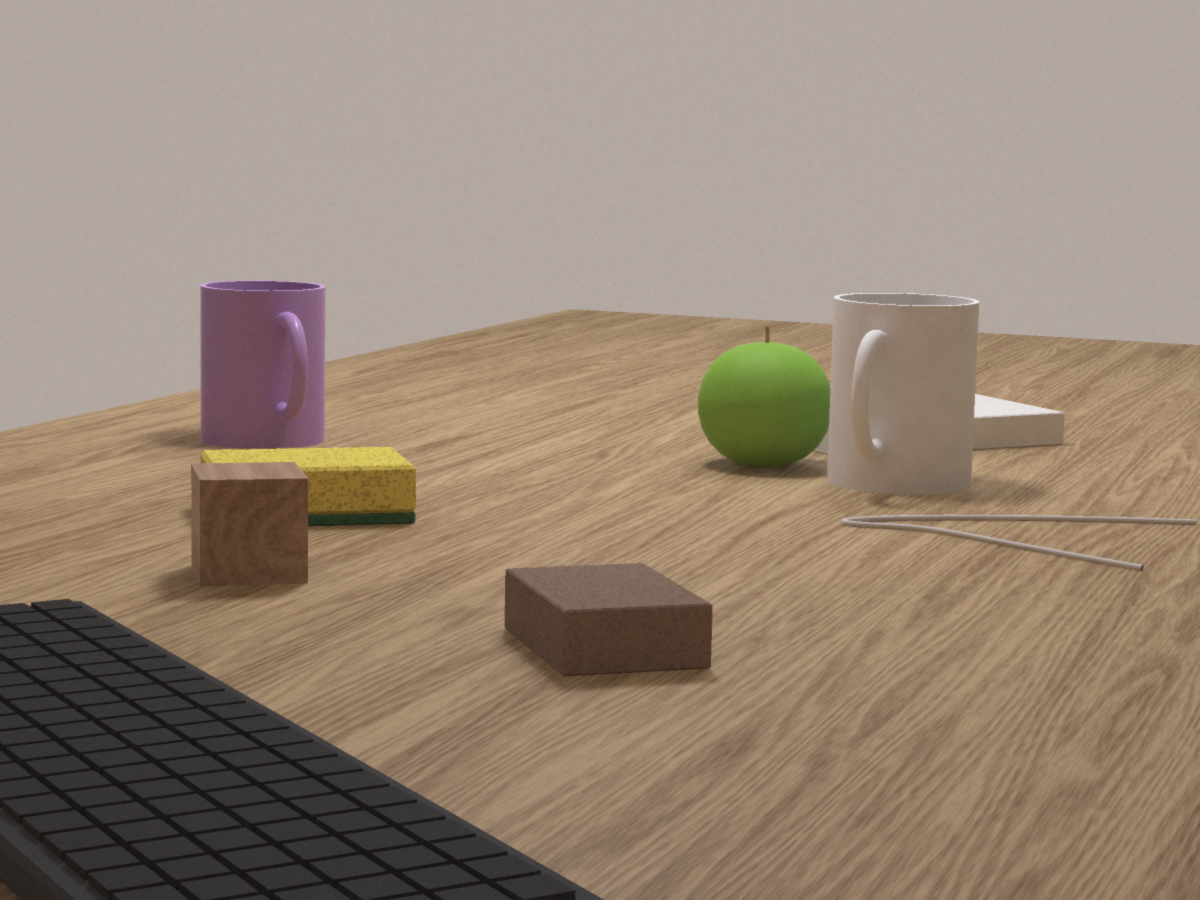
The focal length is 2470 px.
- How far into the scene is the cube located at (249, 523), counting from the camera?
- Depth: 113.1 cm.
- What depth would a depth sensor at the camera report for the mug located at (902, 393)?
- It's about 141.9 cm away.
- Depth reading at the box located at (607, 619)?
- That's 97.6 cm.
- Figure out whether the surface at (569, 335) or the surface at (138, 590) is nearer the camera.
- The surface at (138, 590) is in front.
